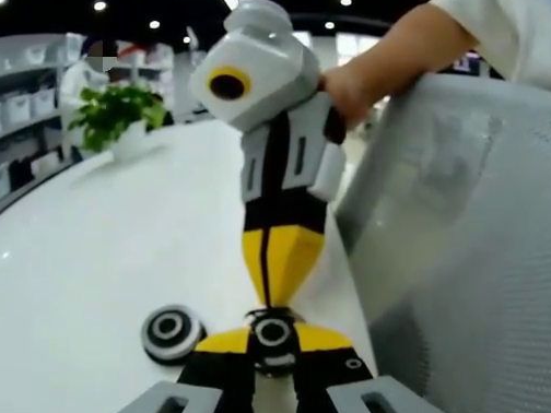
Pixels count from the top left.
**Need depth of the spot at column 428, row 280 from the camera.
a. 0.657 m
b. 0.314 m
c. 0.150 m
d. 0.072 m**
c

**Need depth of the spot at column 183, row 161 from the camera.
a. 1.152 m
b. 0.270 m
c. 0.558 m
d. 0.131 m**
c

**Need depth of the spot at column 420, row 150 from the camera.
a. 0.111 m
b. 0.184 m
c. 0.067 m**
b

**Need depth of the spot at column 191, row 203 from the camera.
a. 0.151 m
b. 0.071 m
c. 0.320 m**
c

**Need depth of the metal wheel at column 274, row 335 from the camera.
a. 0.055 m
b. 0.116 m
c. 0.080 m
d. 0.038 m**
b

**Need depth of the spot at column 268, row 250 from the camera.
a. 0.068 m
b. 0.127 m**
b

